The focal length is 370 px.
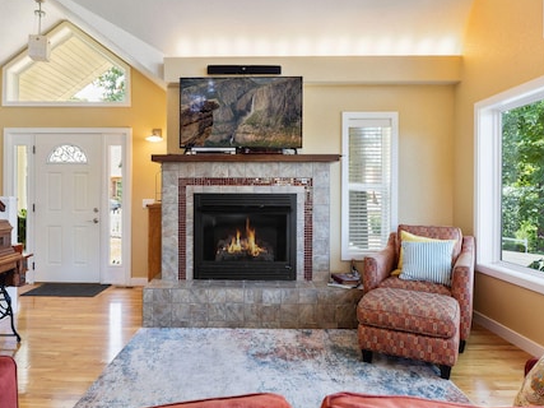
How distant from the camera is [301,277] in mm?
3727

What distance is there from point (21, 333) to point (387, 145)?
3.90 m

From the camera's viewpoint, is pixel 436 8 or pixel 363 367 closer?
pixel 363 367

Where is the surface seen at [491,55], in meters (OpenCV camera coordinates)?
(1.93, -1.32, 3.43)

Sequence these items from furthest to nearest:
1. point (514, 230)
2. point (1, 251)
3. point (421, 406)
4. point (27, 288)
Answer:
point (27, 288), point (514, 230), point (1, 251), point (421, 406)

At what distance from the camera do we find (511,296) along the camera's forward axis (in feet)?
10.5

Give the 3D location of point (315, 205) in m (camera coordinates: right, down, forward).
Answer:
(0.42, 0.02, 3.76)

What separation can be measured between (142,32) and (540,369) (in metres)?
3.97

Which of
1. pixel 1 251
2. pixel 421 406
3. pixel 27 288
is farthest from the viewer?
pixel 27 288

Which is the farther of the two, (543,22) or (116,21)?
(116,21)

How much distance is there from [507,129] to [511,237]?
37.9 inches

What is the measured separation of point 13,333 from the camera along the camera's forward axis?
304 centimetres

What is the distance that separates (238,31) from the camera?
377 centimetres

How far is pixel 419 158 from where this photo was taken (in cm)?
405

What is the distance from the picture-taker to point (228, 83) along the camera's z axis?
3.66 meters

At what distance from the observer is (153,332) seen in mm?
3207

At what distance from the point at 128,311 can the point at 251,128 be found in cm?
224

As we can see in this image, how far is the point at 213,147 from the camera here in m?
3.67

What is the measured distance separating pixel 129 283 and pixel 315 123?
3082mm

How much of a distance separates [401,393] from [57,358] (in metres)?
2.37

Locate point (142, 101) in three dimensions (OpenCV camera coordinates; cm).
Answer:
(-170, -133, 469)

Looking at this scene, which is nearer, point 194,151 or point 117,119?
point 194,151

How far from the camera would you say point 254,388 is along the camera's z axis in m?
2.34
